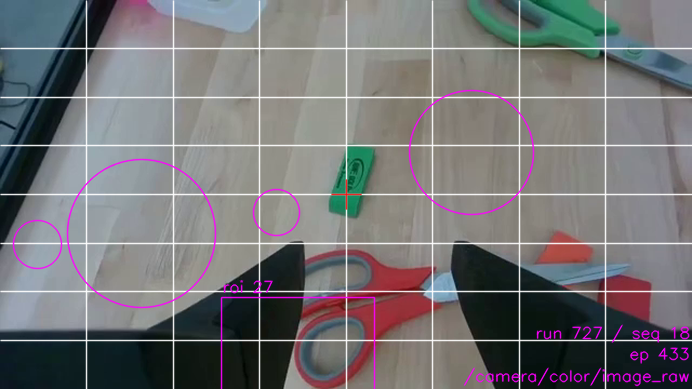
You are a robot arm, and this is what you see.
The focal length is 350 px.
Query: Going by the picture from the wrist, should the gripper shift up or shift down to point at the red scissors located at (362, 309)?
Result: Down
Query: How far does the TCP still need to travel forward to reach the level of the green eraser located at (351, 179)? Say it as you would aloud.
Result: Five inches
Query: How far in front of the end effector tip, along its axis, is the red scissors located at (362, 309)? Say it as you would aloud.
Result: Three inches
